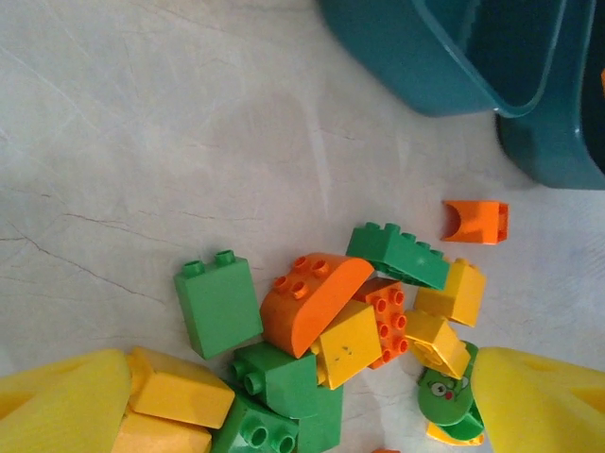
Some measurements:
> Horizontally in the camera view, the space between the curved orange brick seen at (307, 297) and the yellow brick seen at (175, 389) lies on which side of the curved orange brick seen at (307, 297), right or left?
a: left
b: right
a: left
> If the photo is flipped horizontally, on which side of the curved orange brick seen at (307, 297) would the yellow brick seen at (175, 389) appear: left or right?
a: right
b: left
a: right
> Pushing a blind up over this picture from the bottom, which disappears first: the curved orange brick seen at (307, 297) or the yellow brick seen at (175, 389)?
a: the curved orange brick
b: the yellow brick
b: the yellow brick
